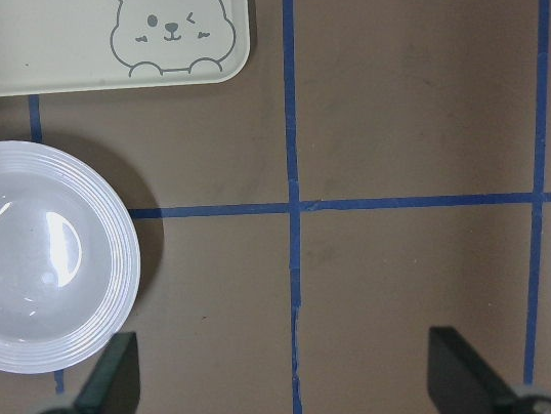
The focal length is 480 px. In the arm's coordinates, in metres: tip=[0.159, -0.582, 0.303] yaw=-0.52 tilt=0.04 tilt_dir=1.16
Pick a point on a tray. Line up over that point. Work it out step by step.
Tray: pixel (34, 6)
Where the gripper would land: (259, 205)
Gap right in the image ≈ -0.204 m
Gap up in the image ≈ 0.192 m
Image right, in the arm's axes = (cos(yaw), sin(yaw)) = (cos(-0.52), sin(-0.52)) = (0.868, -0.497)
Image up, in the arm's axes = (-sin(yaw), cos(yaw)) = (0.497, 0.868)
Move = gap right × image right + gap up × image up = -0.204 × (0.868, -0.497) + 0.192 × (0.497, 0.868) = (-0.082, 0.268) m
Target = tip + move = (0.159, -0.582) + (-0.082, 0.268) = (0.077, -0.314) m
Distance to move = √((-0.082)² + 0.268²) = 0.280 m
Lined up to begin with (within 0.02 m)? 0.280 ≥ 0.02, so no
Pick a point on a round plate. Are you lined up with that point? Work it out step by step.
Round plate: pixel (28, 254)
Where the gripper would land: (259, 205)
Gap right in the image ≈ -0.230 m
Gap up in the image ≈ -0.043 m
Image right, in the arm's axes = (cos(yaw), sin(yaw)) = (cos(-0.52), sin(-0.52)) = (0.868, -0.497)
Image up, in the arm's axes = (-sin(yaw), cos(yaw)) = (0.497, 0.868)
Move = gap right × image right + gap up × image up = -0.230 × (0.868, -0.497) + (-0.043) × (0.497, 0.868) = (-0.221, 0.077) m
Target = tip + move = (0.159, -0.582) + (-0.221, 0.077) = (-0.062, -0.505) m
Distance to move = √((-0.221)² + 0.077²) = 0.234 m
Lined up (within 0.02 m)? 0.234 ≥ 0.02, so no
